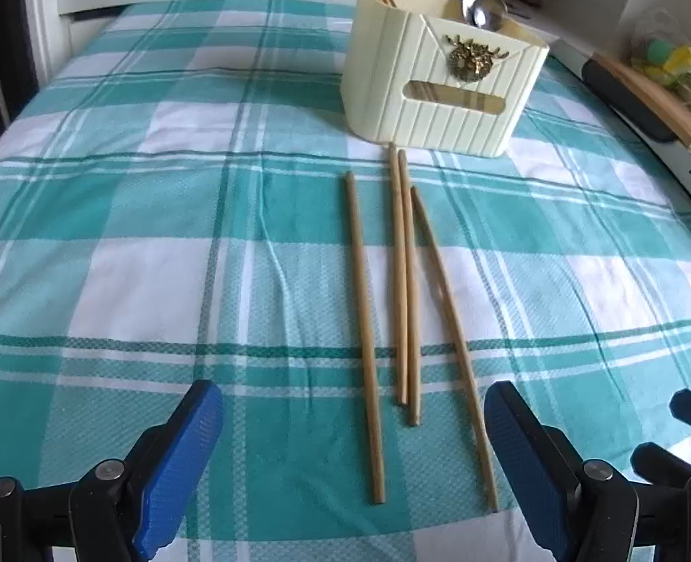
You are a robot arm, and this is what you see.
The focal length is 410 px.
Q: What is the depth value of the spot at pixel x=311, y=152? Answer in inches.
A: 12.8 inches
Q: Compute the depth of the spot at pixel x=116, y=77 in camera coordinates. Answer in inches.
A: 14.8 inches
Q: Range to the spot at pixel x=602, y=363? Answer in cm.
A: 23.9 centimetres
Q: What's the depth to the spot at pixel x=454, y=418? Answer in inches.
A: 7.9 inches
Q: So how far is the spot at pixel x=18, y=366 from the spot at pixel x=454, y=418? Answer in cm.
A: 24.0 centimetres
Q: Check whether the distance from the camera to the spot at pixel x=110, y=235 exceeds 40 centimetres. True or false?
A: false
